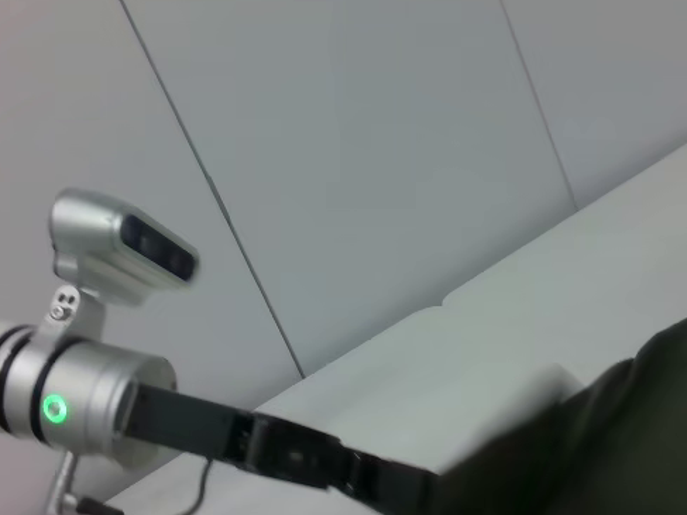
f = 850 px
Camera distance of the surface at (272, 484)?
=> approximately 27.6 inches
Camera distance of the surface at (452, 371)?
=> approximately 29.5 inches
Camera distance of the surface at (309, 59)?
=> approximately 34.1 inches
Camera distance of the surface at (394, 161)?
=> approximately 36.1 inches
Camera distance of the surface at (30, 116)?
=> approximately 30.3 inches
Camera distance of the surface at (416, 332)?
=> approximately 34.2 inches
